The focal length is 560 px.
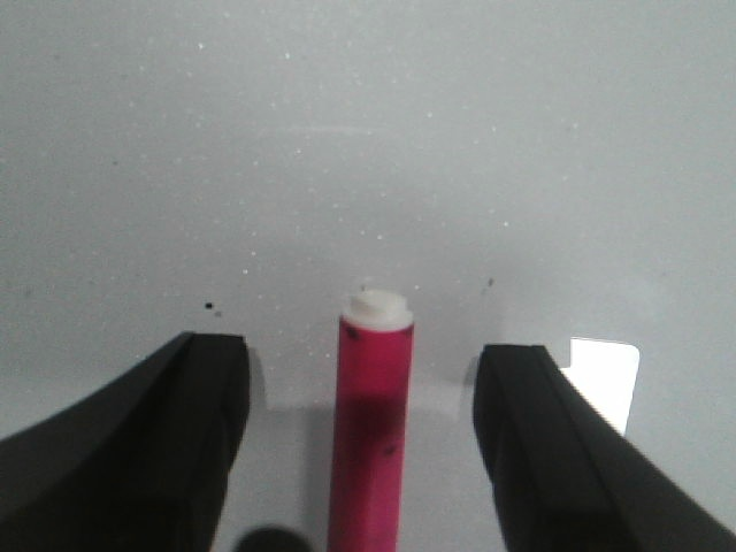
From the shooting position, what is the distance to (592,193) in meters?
0.126

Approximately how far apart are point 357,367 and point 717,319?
0.084 m

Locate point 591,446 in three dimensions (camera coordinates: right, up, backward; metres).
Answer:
(0.032, -0.028, -0.082)

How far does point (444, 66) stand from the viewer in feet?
0.399

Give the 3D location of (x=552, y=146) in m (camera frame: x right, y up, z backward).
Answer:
(0.040, 0.023, -0.124)

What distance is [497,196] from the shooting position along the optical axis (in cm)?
12.5

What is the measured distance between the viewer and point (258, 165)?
123mm

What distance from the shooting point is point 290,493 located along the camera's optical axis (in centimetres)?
13.3

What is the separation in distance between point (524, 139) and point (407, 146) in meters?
0.026

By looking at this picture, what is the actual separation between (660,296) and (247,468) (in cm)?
10.3

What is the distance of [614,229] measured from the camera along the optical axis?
0.418 ft

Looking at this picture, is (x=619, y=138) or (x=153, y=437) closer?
(x=153, y=437)

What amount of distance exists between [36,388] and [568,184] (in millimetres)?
127

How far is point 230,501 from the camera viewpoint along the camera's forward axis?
13.2 centimetres

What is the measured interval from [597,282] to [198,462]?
9.3 cm

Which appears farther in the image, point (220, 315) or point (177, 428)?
point (220, 315)

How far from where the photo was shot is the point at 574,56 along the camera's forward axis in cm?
12.2

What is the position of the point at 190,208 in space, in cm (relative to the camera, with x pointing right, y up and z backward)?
(-3.9, 0.9, -12.4)

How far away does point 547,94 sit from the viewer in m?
0.123

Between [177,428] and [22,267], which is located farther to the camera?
[22,267]

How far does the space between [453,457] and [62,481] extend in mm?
89
